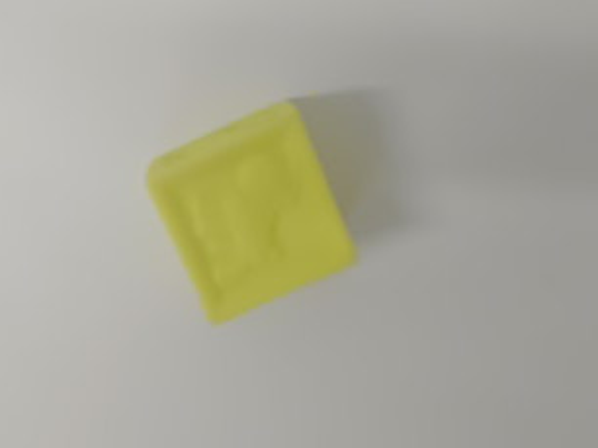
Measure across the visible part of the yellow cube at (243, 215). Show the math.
Real size: about 5.3 cm
Endpoints: (176, 245), (326, 179)
Apparent size = sqrt((326 - 176)^2 + (245 - 179)^2) = 164 px
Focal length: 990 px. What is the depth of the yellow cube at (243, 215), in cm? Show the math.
Distance from the camera = focal length * real size / apparent size = 990 * 5.3 / 164 = 32.0 cm
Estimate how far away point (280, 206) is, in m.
0.316
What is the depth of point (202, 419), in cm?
39.0
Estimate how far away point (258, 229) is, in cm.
31.8
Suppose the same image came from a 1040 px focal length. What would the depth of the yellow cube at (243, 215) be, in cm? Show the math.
Distance from the camera = focal length * real size / apparent size = 1040 * 5.3 / 164 = 33.6 cm
